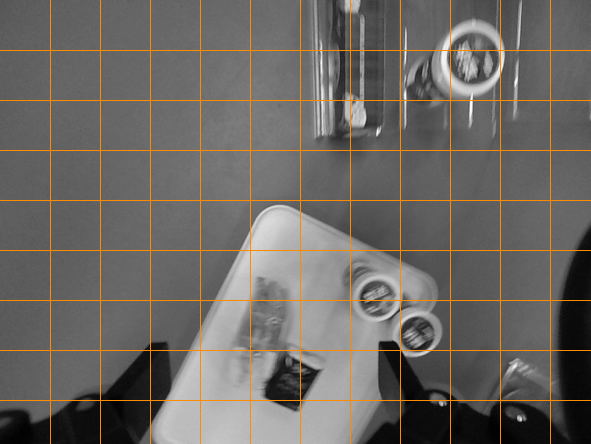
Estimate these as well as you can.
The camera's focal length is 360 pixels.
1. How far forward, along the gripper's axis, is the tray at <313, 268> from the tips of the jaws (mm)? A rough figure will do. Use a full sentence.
The forward distance from the fingertips along the gripper's pointing direction to the tray at <313, 268> is 315 mm.
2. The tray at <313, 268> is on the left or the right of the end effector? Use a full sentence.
To bring the tool in line with the tray at <313, 268>, nudge it right.
